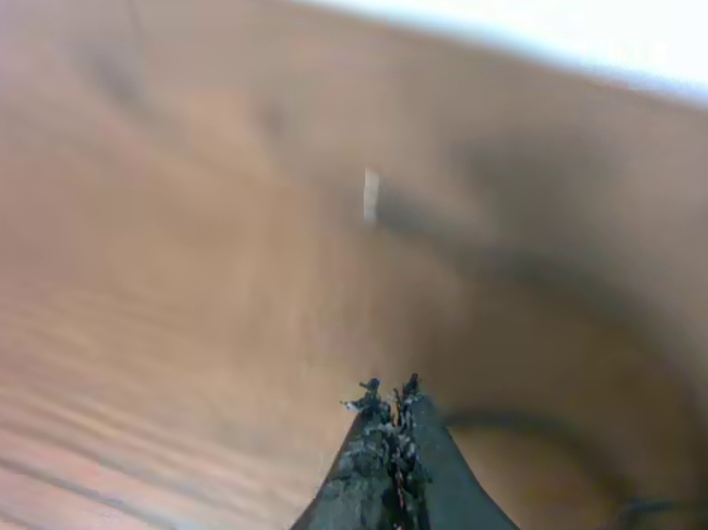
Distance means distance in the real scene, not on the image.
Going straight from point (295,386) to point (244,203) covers 3.8 inches.
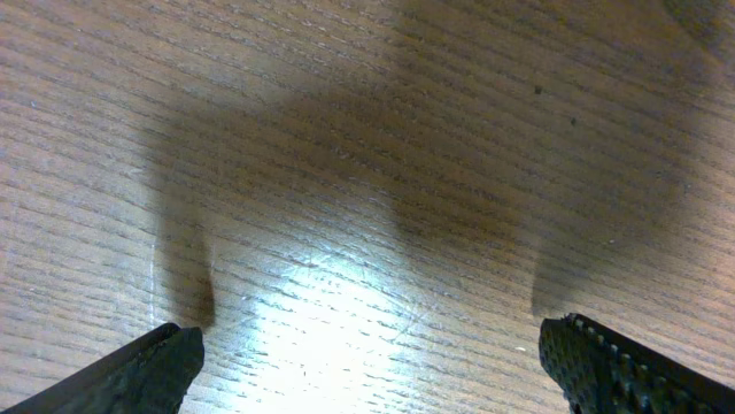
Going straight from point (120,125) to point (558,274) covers 4.6 inches.
